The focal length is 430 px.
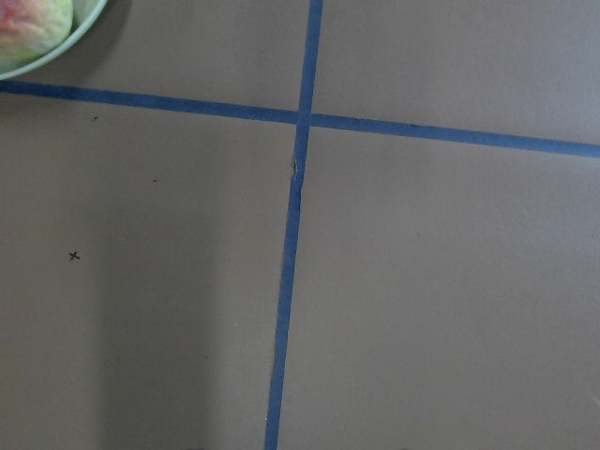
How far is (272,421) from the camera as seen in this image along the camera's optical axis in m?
0.350

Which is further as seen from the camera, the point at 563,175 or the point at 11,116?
the point at 563,175

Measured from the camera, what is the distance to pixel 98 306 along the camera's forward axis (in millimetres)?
338

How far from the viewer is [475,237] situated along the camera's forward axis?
1.160ft

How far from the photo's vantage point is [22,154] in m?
0.328

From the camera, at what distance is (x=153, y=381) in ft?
1.126

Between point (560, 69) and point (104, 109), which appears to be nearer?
point (104, 109)

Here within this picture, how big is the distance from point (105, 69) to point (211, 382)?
0.839 ft

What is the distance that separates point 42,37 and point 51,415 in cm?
28.0

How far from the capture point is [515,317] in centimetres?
35.9

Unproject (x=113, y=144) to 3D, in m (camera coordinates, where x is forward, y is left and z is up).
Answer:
(0.332, 0.144, 0.060)

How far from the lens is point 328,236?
1.137 ft

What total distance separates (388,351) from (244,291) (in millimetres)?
127

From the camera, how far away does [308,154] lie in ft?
1.124

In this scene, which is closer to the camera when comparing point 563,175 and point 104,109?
point 104,109

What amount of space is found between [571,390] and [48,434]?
1.408 ft

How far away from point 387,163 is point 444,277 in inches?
4.11

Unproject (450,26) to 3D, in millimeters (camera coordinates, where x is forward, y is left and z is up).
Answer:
(342, -118, 156)

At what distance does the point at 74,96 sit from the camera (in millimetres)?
329

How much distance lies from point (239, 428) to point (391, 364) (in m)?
0.133

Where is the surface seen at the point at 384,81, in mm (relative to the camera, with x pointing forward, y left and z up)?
(341, -66, 112)
